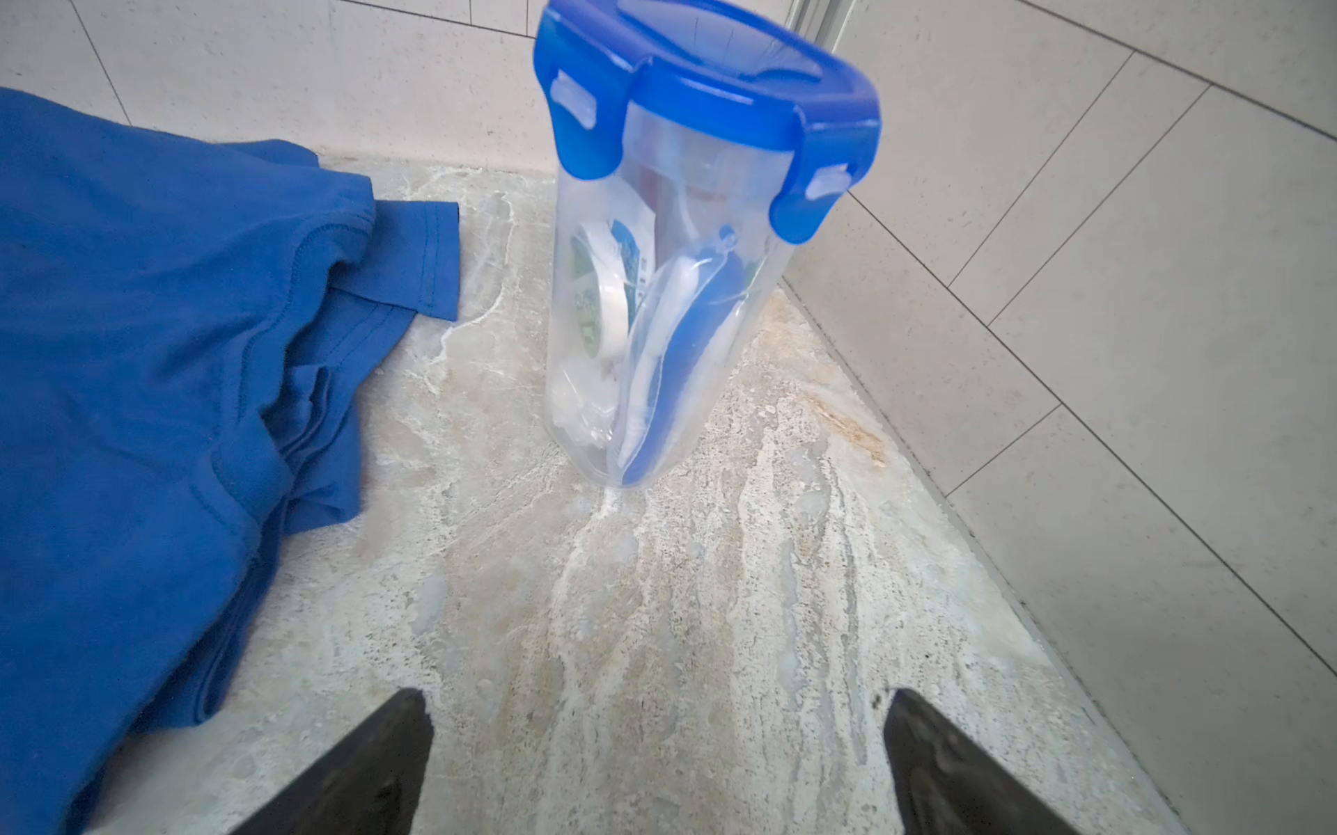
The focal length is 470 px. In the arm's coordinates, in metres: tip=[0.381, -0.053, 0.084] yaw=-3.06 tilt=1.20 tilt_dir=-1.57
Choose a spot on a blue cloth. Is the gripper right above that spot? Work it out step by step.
Blue cloth: pixel (216, 282)
Going straight down, the gripper lands at: (592, 783)
Offset right in the image ≈ -0.184 m
Offset up in the image ≈ 0.171 m
Image right, in the arm's axes = (cos(yaw), sin(yaw)) = (cos(-3.06), sin(-3.06)) = (-0.997, -0.082)
Image up, in the arm's axes = (-sin(yaw), cos(yaw)) = (0.082, -0.997)
Move = offset right × image right + offset up × image up = -0.184 × (-0.997, -0.082) + 0.171 × (0.082, -0.997) = (0.197, -0.155) m
New position = tip + move = (0.381, -0.053) + (0.197, -0.155) = (0.578, -0.208) m
Distance to move = √(0.197² + (-0.155)²) = 0.251 m
Lined up (within 0.02 m)? 0.251 ≥ 0.02, so no
